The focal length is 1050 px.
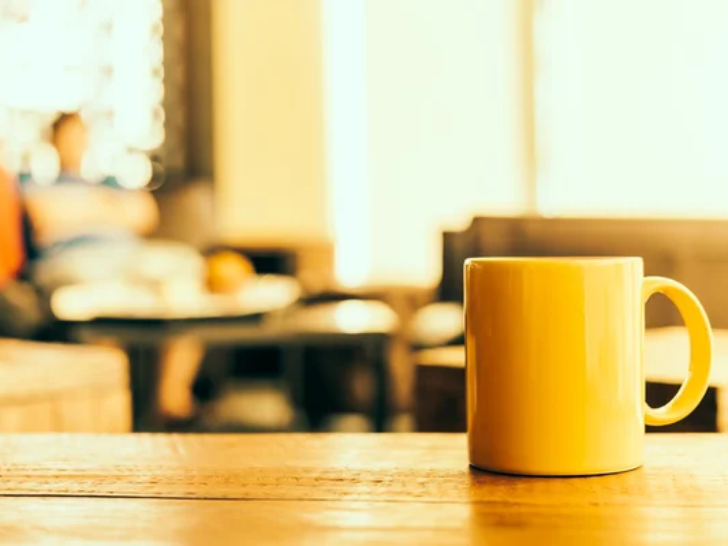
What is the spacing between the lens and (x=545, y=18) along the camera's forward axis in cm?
500

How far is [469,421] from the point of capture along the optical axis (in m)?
0.58

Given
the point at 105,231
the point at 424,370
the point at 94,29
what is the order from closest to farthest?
the point at 424,370 → the point at 105,231 → the point at 94,29

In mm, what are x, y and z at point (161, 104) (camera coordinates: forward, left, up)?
(4804, 925, 772)

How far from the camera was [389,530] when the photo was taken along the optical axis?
0.45 m

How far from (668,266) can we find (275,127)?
11.5 feet

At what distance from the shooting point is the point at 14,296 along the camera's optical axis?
2.81 meters

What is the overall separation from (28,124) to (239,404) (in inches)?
59.9

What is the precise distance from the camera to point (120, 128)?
4656mm

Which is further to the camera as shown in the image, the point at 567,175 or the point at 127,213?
the point at 567,175

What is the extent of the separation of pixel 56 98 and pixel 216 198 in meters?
0.84

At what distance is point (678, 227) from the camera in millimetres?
1551

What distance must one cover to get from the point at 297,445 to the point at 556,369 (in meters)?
0.19

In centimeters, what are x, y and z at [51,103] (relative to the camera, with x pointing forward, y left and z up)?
(448, 133, 73)

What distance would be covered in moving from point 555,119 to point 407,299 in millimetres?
1931

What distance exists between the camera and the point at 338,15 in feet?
16.2

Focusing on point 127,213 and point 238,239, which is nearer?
point 127,213

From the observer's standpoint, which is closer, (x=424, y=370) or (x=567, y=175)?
(x=424, y=370)

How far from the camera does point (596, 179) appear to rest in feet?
16.0

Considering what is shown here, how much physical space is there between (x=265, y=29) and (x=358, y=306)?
2127 mm

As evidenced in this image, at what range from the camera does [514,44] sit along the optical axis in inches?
194

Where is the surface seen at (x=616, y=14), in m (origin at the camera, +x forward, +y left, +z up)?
(4.80, -1.16, 1.19)

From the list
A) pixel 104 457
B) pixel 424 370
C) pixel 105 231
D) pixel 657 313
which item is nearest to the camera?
pixel 104 457
